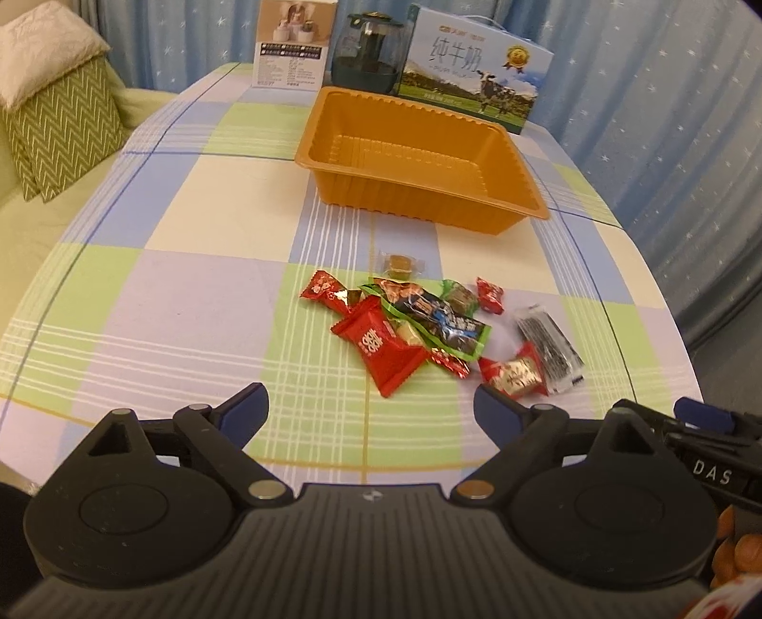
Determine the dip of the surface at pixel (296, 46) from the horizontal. 87 degrees
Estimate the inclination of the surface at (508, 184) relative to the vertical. 14 degrees
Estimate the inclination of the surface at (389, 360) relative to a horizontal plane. 57 degrees
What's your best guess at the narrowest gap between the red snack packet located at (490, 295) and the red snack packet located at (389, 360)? 4 in
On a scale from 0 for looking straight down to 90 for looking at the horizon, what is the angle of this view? 37 degrees
